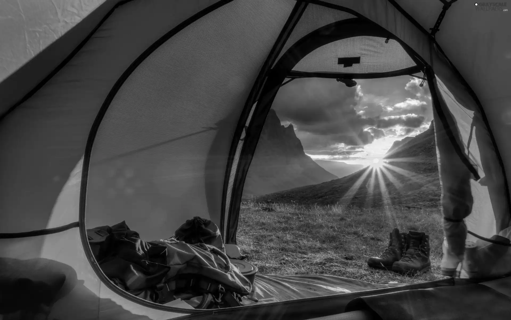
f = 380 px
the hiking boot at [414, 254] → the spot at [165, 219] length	1.08 metres
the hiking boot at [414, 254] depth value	1.66 metres
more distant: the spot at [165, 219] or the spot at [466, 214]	The spot at [165, 219]
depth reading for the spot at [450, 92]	1.19 metres
